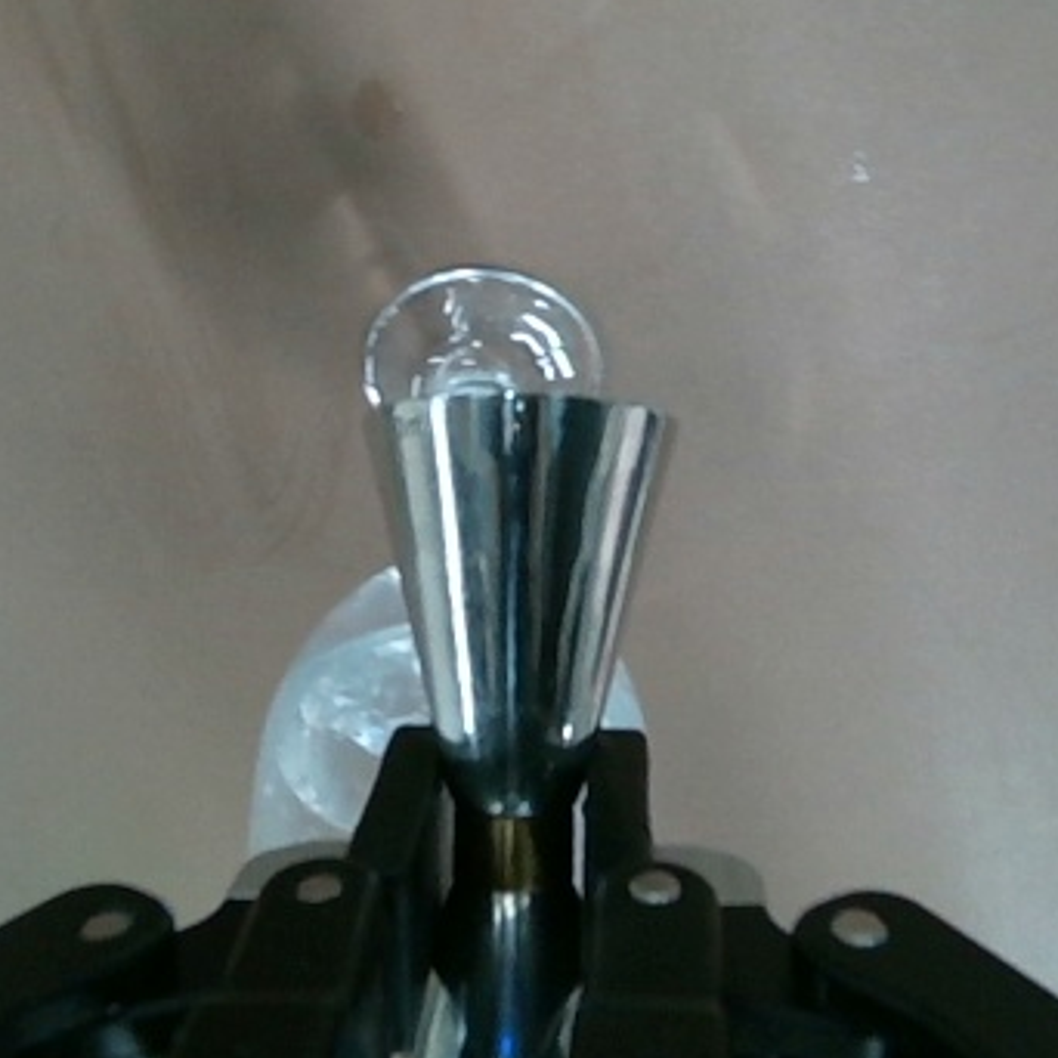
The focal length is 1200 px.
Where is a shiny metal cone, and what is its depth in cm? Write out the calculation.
Location: (515, 490)
Edges: (522, 394), (522, 815)
Size in pixels = 815 − 394 = 421 px
Actual size ≈ 5.1 cm
Depth = focal length × actual size / size in pixels = 1200 × 5.1 / 421 = 14.5 cm
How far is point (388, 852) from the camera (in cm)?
12.9
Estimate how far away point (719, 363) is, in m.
0.35
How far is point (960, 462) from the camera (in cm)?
38.1
